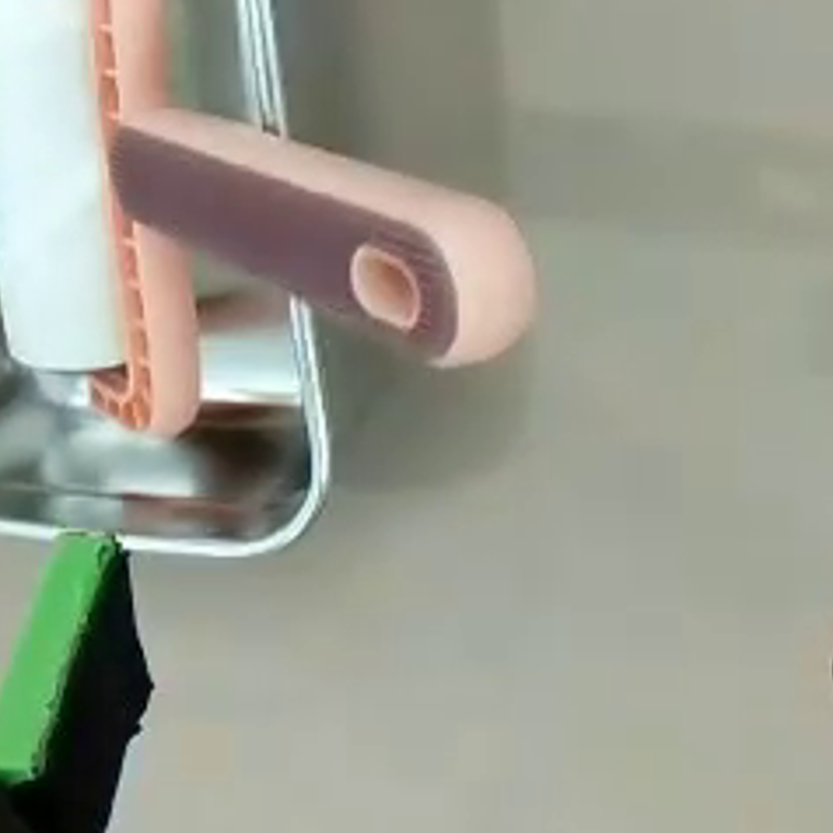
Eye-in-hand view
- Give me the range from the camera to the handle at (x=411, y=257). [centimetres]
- 17.8 cm
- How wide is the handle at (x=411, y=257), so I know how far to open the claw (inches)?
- 0.9 in
